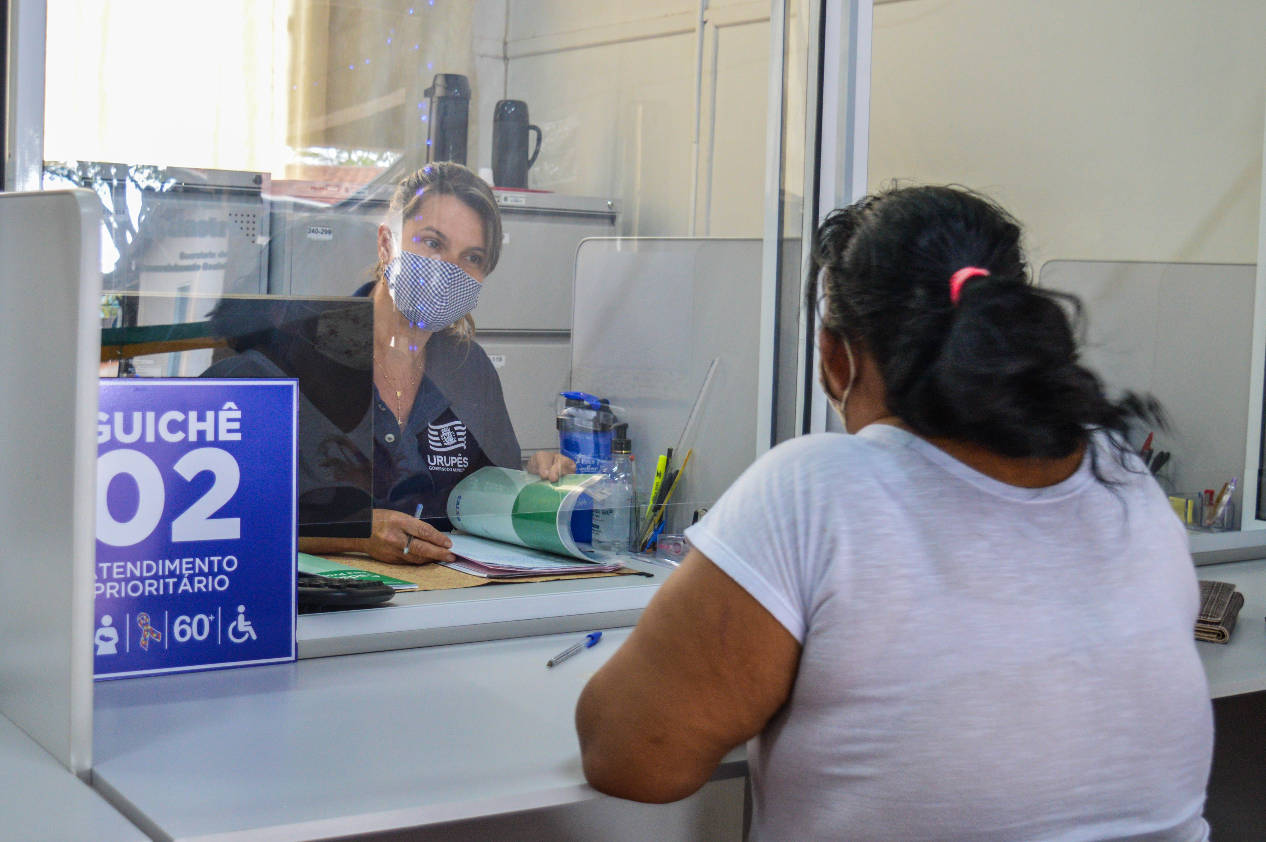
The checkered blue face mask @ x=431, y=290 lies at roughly 239 centimetres from the camera.
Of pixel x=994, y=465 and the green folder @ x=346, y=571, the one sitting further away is the green folder @ x=346, y=571.
